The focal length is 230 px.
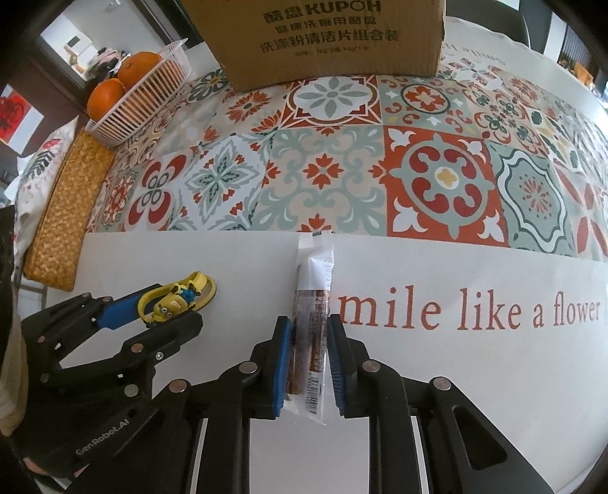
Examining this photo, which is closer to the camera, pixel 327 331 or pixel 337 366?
pixel 337 366

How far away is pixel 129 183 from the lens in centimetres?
23.1

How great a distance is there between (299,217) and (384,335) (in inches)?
3.66

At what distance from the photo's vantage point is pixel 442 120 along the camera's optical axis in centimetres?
15.2

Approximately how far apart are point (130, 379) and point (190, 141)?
24.3cm

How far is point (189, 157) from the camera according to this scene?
206mm

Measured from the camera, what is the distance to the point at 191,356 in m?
0.15

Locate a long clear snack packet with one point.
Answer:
(310, 323)

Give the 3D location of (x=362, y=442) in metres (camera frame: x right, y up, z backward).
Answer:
(0.033, -0.109, -0.108)

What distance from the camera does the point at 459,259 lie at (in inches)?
4.91

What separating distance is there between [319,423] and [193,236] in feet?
0.54

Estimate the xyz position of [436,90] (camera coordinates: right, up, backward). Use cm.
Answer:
(13.1, 17.4, -16.3)

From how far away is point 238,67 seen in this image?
17.7 centimetres

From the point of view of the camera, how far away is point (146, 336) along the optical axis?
9.5 cm

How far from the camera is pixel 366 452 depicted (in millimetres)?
106

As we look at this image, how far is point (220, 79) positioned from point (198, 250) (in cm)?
27.7

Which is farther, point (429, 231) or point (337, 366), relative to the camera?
point (429, 231)

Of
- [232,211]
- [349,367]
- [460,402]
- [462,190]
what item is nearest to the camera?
[460,402]
